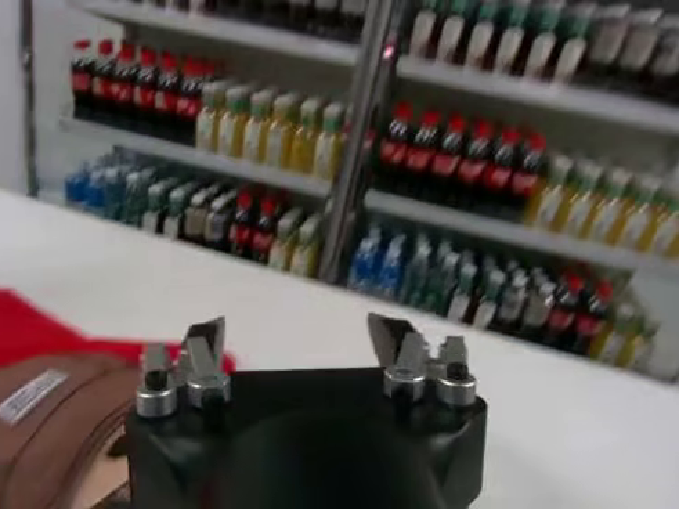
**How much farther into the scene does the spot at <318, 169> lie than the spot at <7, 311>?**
About 0.96 meters.

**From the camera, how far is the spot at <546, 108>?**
About 1.47 meters from the camera.

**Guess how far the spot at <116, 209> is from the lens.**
Looks like 1.44 meters.

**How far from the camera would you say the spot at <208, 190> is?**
1.51 meters or so.

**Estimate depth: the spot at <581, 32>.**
Maybe 1.14 meters.

